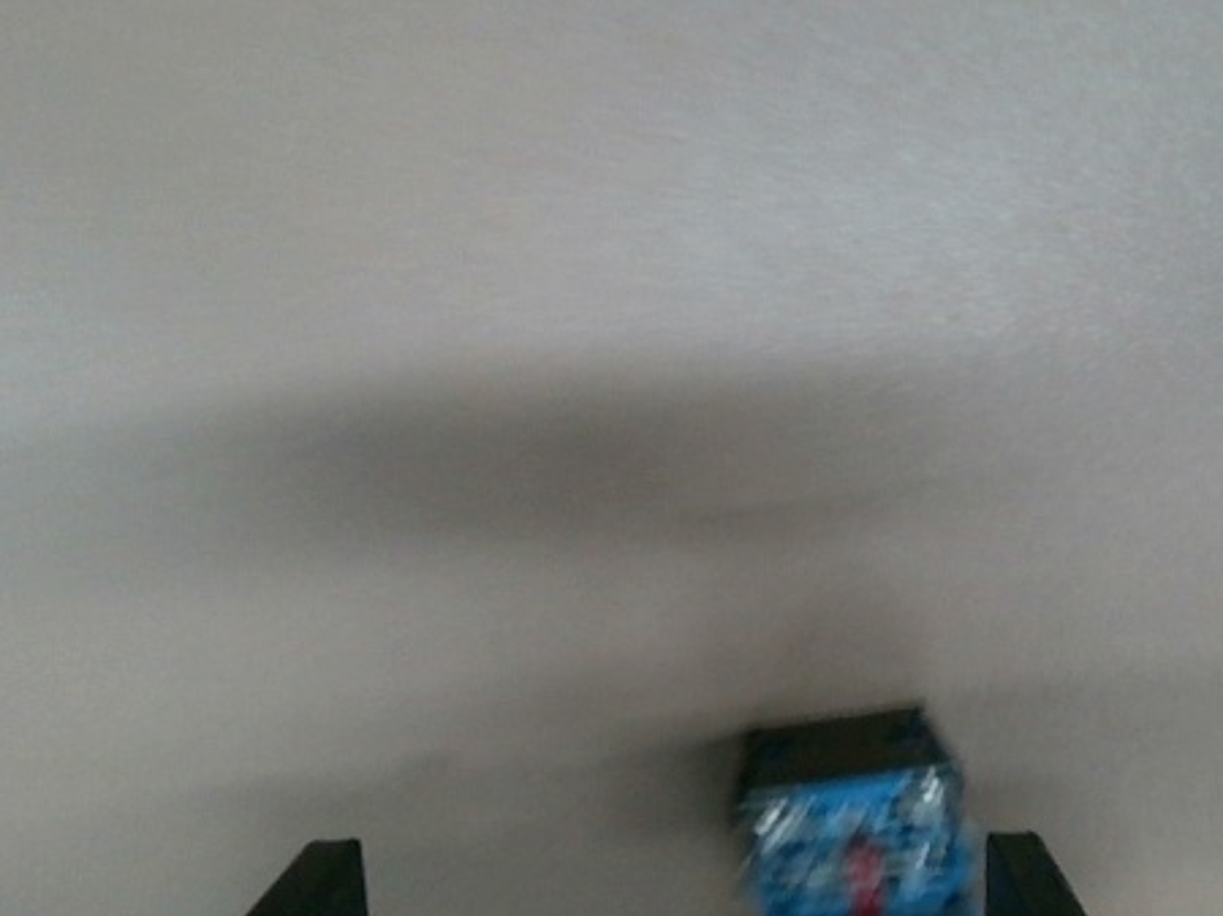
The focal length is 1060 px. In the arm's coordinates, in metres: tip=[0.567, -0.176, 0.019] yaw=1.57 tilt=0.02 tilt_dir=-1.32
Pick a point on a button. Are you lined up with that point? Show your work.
Button: pixel (857, 898)
Where the gripper would land: (685, 795)
Offset right in the image: about 0.027 m
Offset up in the image: about -0.001 m
Image right, in the arm's axes = (cos(yaw), sin(yaw)) = (cos(1.57), sin(1.57)) = (0.001, 1.000)
Image up, in the arm's axes = (-sin(yaw), cos(yaw)) = (-1.000, 0.001)
Move = offset right * image right + offset up * image up = 0.027 * (0.001, 1.000) + (-0.001) * (-1.000, 0.001) = (0.001, 0.027) m
New position = tip + move = (0.567, -0.176) + (0.001, 0.027) = (0.568, -0.149) m
Distance to move = sqrt(0.001^2 + 0.027^2) = 0.027 m
Lined up (within 0.02 m)? 0.027 >= 0.02, so no
